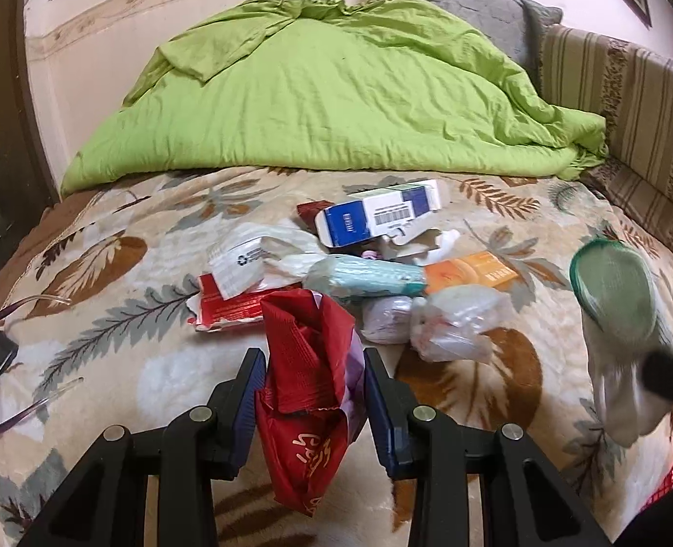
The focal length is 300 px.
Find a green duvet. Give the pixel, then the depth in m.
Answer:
[336, 96], 0.481 m

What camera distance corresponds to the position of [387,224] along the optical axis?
259 millimetres

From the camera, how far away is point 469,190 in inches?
17.52

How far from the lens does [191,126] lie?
0.420 meters

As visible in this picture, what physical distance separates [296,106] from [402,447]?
520 millimetres

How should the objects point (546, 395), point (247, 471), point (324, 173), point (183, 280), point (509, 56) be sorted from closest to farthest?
point (247, 471), point (546, 395), point (183, 280), point (324, 173), point (509, 56)

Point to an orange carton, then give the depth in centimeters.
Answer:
(472, 271), 24.3 centimeters

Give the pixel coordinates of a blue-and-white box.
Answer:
(379,215)

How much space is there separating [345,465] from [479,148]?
1.881 ft

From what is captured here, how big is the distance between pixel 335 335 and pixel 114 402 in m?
0.167

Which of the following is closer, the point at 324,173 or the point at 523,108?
the point at 324,173

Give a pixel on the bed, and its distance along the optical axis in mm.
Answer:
(121, 374), 166 mm

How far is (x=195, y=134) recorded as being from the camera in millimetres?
423

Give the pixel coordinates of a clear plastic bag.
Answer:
[460,322]

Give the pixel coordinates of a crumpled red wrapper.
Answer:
(306, 393)

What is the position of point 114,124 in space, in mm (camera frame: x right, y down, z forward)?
(-427, -299, 413)

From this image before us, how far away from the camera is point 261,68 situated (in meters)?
0.453

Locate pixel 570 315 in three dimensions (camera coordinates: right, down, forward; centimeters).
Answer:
(23.1, 3.9, 22.6)

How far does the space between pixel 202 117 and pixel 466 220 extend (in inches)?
17.55

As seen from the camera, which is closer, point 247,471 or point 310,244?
point 247,471

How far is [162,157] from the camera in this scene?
16.44 inches

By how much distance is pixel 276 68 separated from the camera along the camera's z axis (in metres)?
0.458

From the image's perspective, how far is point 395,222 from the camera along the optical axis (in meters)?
0.261
